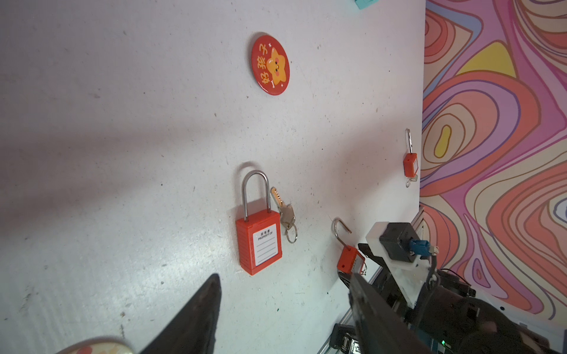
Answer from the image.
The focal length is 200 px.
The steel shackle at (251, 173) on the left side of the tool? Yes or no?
yes
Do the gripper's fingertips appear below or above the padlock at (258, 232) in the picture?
below
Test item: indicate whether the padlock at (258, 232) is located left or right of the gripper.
left
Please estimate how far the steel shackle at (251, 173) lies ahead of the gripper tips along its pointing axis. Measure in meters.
0.098 m
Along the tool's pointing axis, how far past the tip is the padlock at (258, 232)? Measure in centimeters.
7.6 cm
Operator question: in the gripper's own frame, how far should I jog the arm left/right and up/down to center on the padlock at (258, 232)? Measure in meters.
left: 0.022 m / down: 0.037 m
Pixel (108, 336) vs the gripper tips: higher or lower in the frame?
lower
